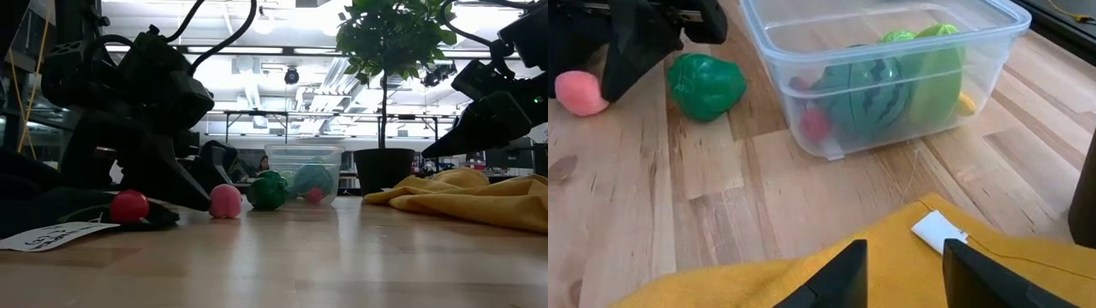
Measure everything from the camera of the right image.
Measured in the wrist cam image, the striped melon seen at 865,89's vertical distance from the end effector's aim line is 4.0 centimeters up.
The range from the camera to the striped melon seen at 865,89 is 21.4 centimeters.
Measured sideways from the fingers, the position of the striped melon seen at 865,89 is 1.7 centimeters to the left.
